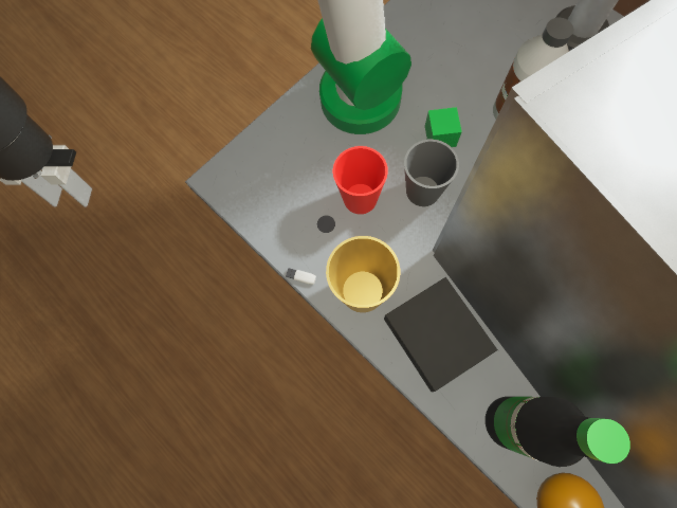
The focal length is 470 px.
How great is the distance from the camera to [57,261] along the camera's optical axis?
1554mm

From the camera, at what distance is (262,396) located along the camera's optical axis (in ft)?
4.587

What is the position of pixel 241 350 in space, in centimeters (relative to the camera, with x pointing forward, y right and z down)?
(144.0, -29.9, 29.9)

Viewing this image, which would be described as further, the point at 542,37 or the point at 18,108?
the point at 542,37

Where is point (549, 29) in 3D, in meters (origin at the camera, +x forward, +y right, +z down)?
(0.526, 0.238, -0.254)

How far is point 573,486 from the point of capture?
48.7 centimetres

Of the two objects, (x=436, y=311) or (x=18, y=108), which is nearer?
(x=18, y=108)

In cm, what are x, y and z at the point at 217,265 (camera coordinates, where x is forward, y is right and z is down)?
(152.4, -39.7, 3.6)

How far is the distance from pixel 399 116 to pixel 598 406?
0.452m

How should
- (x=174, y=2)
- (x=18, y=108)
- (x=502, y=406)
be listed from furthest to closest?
(x=174, y=2) > (x=502, y=406) > (x=18, y=108)

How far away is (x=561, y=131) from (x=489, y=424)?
1.235 ft

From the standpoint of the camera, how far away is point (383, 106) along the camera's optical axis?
650 mm

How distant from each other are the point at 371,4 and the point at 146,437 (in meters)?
1.346

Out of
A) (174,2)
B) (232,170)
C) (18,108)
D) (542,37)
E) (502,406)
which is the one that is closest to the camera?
(18,108)

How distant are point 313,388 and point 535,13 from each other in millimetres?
1098

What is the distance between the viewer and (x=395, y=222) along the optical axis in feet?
2.090

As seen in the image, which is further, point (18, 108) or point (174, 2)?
point (174, 2)

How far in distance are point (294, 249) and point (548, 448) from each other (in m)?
0.377

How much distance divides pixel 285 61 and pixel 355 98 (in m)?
1.290

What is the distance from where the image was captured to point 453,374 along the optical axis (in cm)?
54.2

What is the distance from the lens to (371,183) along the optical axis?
0.638 meters

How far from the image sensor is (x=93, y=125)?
5.584 ft

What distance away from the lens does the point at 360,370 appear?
1.406 m
